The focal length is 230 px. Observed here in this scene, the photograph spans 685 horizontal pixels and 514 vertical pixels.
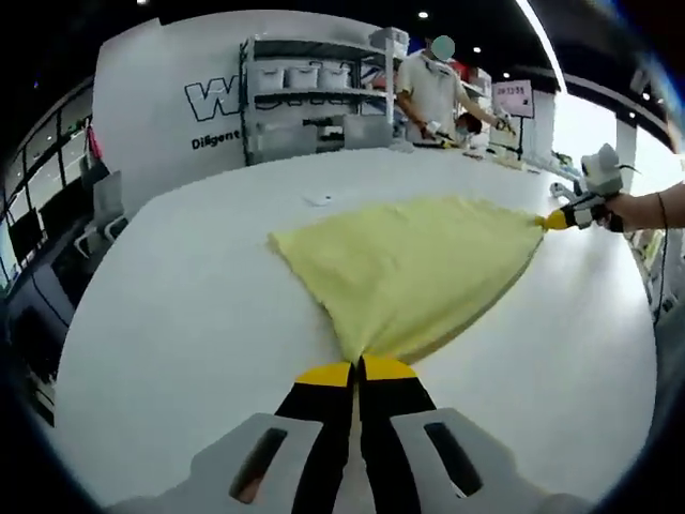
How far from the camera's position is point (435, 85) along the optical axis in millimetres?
1059

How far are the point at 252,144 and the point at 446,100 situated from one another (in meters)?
1.55

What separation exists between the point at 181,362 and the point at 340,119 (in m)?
2.78

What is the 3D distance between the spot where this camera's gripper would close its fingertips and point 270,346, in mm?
56

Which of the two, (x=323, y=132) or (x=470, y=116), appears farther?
(x=323, y=132)

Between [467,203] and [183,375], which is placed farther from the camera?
[467,203]

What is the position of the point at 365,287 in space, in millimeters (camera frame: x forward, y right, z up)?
(179, 14, -25)

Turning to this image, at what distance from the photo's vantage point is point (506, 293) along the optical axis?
6.73 inches

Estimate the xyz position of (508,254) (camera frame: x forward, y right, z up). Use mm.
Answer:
(215, 186, 2)

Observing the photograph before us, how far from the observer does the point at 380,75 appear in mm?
2385

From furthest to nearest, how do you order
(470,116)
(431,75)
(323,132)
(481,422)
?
(323,132) > (470,116) > (431,75) > (481,422)

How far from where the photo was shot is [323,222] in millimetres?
292

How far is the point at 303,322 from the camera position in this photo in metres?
0.16

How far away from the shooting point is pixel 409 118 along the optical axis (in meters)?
1.21

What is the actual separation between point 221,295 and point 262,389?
107mm

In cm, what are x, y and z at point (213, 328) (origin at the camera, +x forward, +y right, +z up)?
(15.3, -10.8, -5.7)

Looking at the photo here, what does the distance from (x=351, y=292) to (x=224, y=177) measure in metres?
0.73

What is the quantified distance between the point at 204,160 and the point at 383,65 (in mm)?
2587

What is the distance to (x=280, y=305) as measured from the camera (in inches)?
6.94

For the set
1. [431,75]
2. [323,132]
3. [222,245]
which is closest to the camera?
[222,245]

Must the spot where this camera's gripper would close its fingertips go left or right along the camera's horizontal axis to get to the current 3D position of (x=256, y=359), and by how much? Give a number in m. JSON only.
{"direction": "left", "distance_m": 0.059}

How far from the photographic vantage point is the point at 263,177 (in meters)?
0.58

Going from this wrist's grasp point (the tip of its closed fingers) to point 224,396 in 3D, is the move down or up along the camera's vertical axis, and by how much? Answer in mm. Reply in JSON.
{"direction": "down", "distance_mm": 37}

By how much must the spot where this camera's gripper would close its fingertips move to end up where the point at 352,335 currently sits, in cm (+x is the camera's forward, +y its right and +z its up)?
(1.5, 0.5, 0.0)

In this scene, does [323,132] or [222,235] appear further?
[323,132]

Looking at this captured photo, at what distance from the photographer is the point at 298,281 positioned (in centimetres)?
20.3

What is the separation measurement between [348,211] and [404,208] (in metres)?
0.08
